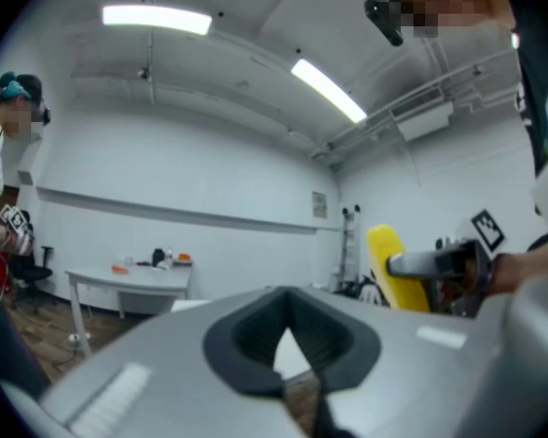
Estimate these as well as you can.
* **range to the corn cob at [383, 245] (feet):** 0.5
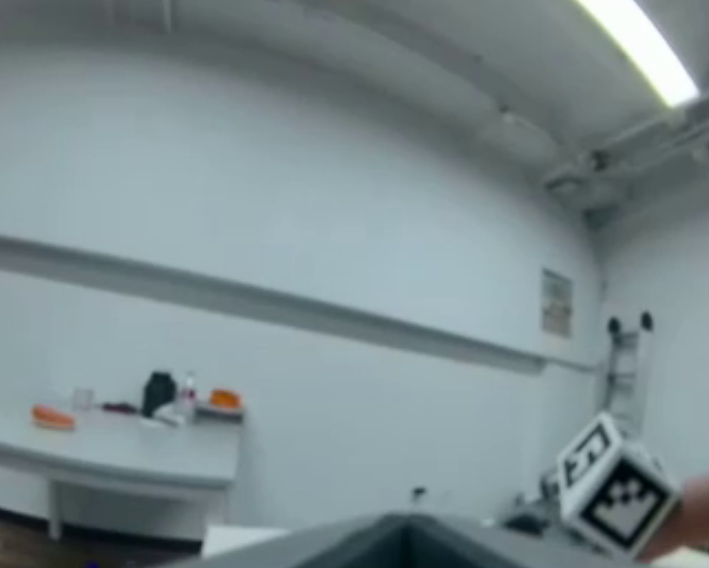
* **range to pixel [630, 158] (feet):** 7.2
